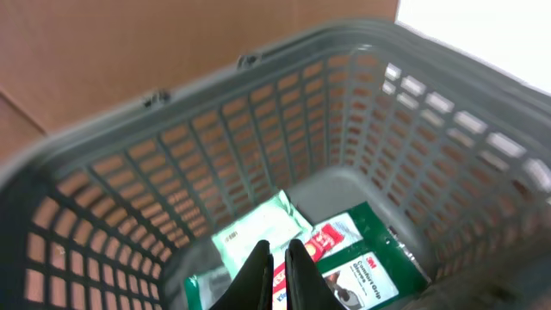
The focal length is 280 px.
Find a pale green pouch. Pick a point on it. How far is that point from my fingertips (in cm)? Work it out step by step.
Where the fingertips would meet: at (274, 254), depth ≈ 9.5 cm
Pale green pouch: at (274, 222), depth ≈ 41.7 cm
Ahead = object depth - fingertip depth = 41.7 - 9.5 = 32.2 cm
Right of the fingertips ≈ -0.3 cm
Down from the fingertips ≈ 6.6 cm
Distance = sqrt(ahead^2 + right^2 + down^2) = sqrt(32.2^2 + (-0.3)^2 + 6.6^2) = 32.9 cm
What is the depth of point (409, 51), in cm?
29.3
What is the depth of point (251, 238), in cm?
40.9
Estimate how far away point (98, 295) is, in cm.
27.7
